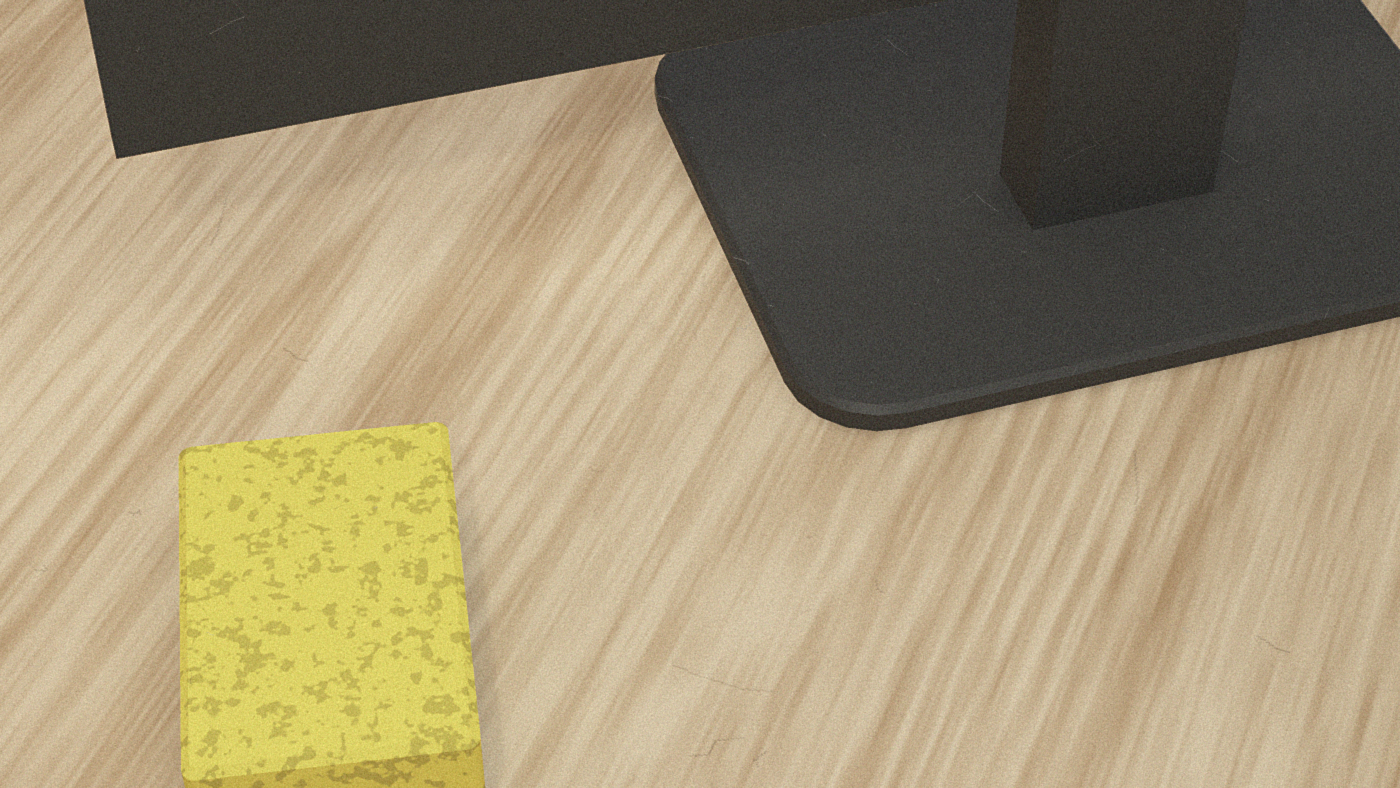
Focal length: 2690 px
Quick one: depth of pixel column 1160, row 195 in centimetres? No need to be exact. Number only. 76
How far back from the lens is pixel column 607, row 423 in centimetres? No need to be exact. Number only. 71
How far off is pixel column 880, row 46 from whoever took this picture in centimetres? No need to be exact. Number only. 81
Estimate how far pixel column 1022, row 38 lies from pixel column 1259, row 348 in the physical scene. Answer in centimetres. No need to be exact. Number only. 11
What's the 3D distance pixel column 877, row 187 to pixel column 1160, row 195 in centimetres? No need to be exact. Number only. 8
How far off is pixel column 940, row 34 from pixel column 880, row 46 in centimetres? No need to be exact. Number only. 2
